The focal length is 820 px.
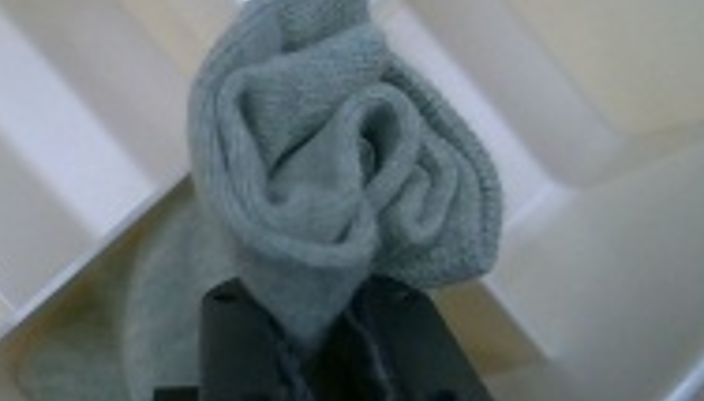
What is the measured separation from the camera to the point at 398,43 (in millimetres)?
175

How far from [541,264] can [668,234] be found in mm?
35

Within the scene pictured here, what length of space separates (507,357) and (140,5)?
0.304ft

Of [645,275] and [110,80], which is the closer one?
[645,275]

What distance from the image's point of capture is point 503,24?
0.595 ft

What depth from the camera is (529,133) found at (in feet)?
0.59

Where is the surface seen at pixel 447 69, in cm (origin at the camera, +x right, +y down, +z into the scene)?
(1.9, -2.7, 17.7)

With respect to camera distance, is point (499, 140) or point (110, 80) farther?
point (499, 140)

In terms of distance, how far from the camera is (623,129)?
18.3cm

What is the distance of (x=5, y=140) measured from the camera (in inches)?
5.93

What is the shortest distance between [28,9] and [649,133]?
5.01 inches

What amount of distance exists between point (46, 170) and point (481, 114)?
0.294ft

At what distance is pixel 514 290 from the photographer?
0.546ft

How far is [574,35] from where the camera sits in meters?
0.18

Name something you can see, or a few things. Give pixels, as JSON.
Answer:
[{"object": "grey-green sock", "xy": [342, 174]}]

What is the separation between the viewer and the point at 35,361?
0.14m

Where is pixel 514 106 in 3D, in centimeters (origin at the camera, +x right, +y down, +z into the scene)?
(3.3, -1.9, 18.0)
